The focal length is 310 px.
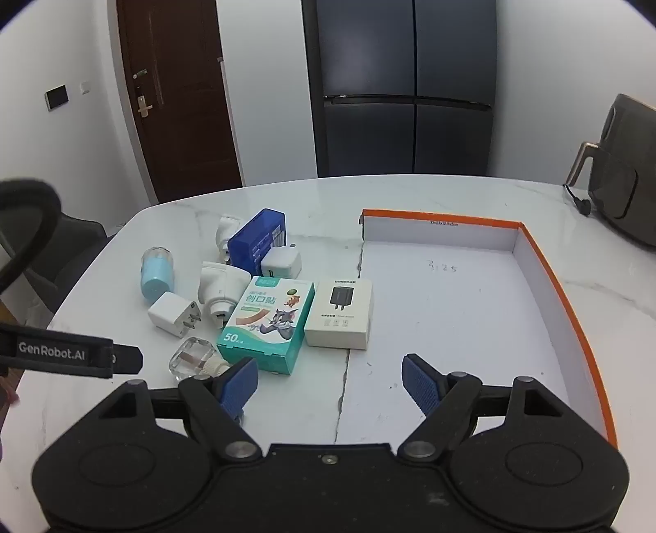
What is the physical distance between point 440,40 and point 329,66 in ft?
1.661

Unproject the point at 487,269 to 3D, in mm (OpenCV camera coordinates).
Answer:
(201, -23, 357)

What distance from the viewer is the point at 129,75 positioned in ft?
4.941

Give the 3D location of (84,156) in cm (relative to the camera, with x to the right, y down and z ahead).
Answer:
(-158.5, -84.7, 135.7)

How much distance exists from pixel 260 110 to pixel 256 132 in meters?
0.099

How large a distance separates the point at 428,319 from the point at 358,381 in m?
0.102

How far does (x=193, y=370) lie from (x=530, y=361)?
320 millimetres

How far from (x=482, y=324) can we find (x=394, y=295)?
0.103 meters

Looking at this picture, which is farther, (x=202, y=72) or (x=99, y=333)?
(x=202, y=72)

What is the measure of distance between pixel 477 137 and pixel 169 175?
2.207 metres

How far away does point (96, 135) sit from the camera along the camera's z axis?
4.703ft

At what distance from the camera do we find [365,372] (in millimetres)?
266

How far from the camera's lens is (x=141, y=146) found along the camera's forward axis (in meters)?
1.913

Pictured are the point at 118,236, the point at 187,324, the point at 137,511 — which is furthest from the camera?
the point at 118,236

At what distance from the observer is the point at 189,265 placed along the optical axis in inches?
16.22

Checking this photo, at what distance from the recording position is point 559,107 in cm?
73.9

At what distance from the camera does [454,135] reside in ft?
3.988

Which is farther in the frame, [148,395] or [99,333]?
[99,333]

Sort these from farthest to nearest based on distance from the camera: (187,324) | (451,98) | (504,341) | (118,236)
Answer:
(451,98) > (118,236) > (187,324) > (504,341)

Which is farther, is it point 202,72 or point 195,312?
point 202,72

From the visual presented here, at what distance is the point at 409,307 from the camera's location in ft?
1.054

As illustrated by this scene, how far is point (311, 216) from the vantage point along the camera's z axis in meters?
0.490

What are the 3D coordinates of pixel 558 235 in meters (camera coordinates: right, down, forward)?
(0.403, -0.093, 0.425)
